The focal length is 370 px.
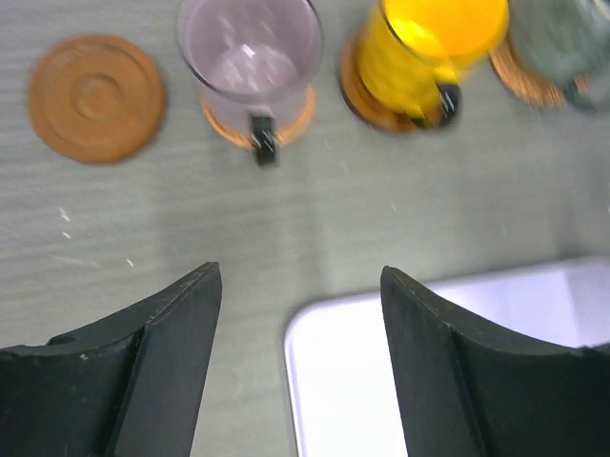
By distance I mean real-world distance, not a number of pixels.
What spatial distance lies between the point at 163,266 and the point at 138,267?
0.065ft

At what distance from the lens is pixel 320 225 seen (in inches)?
12.45

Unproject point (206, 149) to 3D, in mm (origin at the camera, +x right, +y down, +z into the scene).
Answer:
(-83, -68, 314)

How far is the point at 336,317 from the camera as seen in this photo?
0.31m

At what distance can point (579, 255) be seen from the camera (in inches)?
13.07

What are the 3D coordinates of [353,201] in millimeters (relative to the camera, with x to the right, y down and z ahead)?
(41, -25, 320)

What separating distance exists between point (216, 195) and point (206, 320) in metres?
0.20

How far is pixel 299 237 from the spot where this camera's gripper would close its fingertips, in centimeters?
16.5

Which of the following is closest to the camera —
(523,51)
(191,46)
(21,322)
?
(191,46)

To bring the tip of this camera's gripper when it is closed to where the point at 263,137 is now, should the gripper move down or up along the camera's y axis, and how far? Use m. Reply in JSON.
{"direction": "up", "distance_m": 0.076}

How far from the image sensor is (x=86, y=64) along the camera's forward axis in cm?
30.5

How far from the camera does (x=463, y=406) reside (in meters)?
0.07

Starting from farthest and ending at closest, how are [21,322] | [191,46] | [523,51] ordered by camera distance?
[523,51] > [21,322] > [191,46]

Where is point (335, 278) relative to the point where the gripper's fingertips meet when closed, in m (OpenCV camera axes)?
(0.028, 0.024, 0.164)

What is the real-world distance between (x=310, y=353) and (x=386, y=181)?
15.9cm

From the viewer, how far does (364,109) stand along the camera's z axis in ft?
1.04

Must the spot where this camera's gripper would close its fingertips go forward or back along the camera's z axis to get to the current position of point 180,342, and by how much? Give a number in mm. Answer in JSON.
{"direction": "back", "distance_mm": 49}

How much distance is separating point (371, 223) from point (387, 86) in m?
0.11

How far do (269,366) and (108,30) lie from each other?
0.32 m

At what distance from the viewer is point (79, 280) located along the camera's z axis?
29.7cm

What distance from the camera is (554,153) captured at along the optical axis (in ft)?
1.11

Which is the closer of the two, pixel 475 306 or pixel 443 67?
pixel 443 67

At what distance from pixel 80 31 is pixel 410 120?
291mm

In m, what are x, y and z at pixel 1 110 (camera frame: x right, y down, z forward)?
(-0.250, -0.098, 0.304)

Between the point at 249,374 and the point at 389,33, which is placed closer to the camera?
the point at 389,33

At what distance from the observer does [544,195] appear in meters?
0.34
